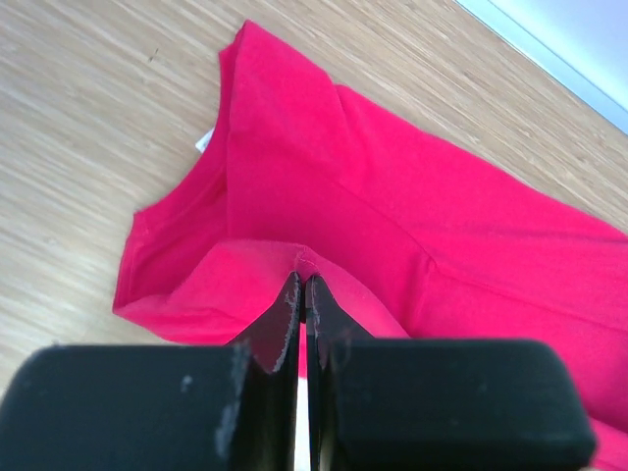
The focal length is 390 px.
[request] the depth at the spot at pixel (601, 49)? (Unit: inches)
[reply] 14.7 in
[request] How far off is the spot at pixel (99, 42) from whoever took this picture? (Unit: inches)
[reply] 11.7 in
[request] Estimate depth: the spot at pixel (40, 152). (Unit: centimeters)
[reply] 28.8 cm
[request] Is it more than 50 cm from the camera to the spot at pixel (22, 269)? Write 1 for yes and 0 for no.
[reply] 0
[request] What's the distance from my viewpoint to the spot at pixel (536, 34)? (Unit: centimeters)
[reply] 38.5 cm
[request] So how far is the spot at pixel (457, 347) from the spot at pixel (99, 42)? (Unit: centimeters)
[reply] 35.7 cm
